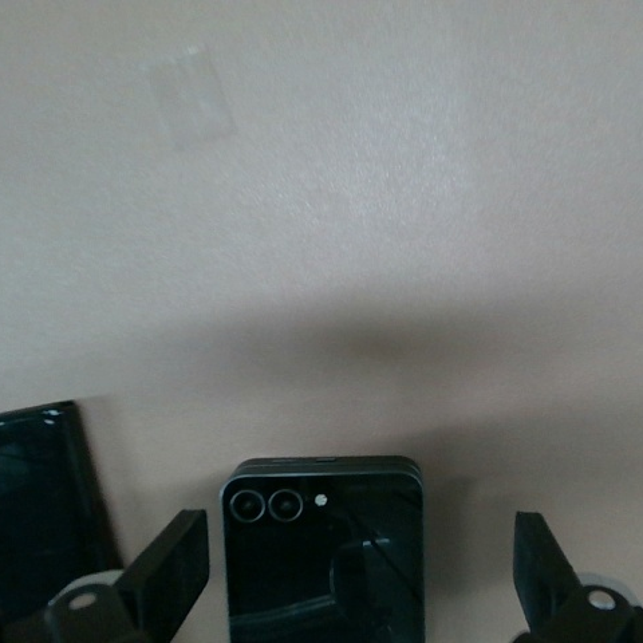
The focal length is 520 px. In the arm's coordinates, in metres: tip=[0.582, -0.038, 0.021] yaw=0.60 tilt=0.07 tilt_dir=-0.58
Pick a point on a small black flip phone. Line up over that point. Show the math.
Small black flip phone: pixel (322, 548)
Going straight down, the gripper lands at: (363, 508)
Error right in the picture ≈ -0.014 m
Error up in the picture ≈ -0.013 m
Picture right, in the arm's axes = (cos(yaw), sin(yaw)) = (cos(0.60), sin(0.60)) = (0.825, 0.565)
Picture up, in the arm's axes = (-sin(yaw), cos(yaw)) = (-0.565, 0.825)
Move = error right × picture right + error up × picture up = -0.014 × (0.825, 0.565) + (-0.013) × (-0.565, 0.825) = (-0.004, -0.019) m
Goal = tip + move = (0.582, -0.038) + (-0.004, -0.019) = (0.578, -0.057) m
Length of the move = √((-0.004)² + (-0.019)²) = 0.019 m
Lined up to begin with (within 0.02 m)? 0.019 < 0.02, so yes
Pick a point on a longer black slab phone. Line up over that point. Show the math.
Longer black slab phone: pixel (24, 501)
Going straight down, the gripper lands at: (363, 508)
Error right in the picture ≈ -0.120 m
Error up in the picture ≈ 0.001 m
Picture right, in the arm's axes = (cos(yaw), sin(yaw)) = (cos(0.60), sin(0.60)) = (0.825, 0.565)
Picture up, in the arm's axes = (-sin(yaw), cos(yaw)) = (-0.565, 0.825)
Move = error right × picture right + error up × picture up = -0.120 × (0.825, 0.565) + 0.001 × (-0.565, 0.825) = (-0.100, -0.067) m
Goal = tip + move = (0.582, -0.038) + (-0.100, -0.067) = (0.482, -0.105) m
Length of the move = √((-0.100)² + (-0.067)²) = 0.120 m
Lined up to begin with (within 0.02 m)? 0.120 ≥ 0.02, so no
